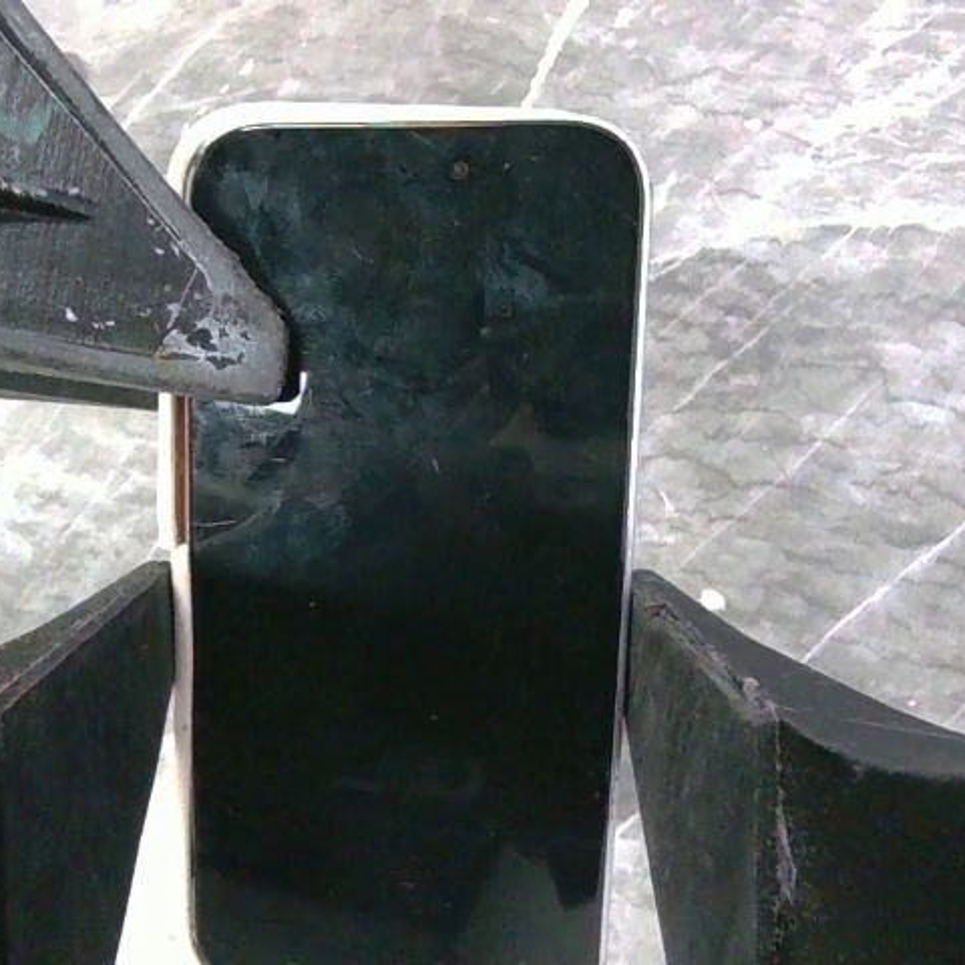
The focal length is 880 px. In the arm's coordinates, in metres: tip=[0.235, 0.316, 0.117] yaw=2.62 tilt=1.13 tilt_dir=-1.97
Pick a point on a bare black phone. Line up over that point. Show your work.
Bare black phone: at (401, 503)
Going straight down, the gripper lands at: (404, 588)
Offset right in the picture ≈ 0.006 m
Offset up in the picture ≈ 0.009 m
Picture right, in the arm's axes = (cos(yaw), sin(yaw)) = (cos(2.62), sin(2.62)) = (-0.867, 0.498)
Picture up, in the arm's axes = (-sin(yaw), cos(yaw)) = (-0.498, -0.867)
Move = offset right * picture right + offset up * picture up = 0.006 * (-0.867, 0.498) + 0.009 * (-0.498, -0.867) = (-0.010, -0.005) m
Goal = tip + move = (0.235, 0.316) + (-0.010, -0.005) = (0.225, 0.311) m
Length of the move = sqrt((-0.010)^2 + (-0.005)^2) = 0.011 m
Lined up before moving (within 0.02 m)? 0.011 < 0.02, so yes
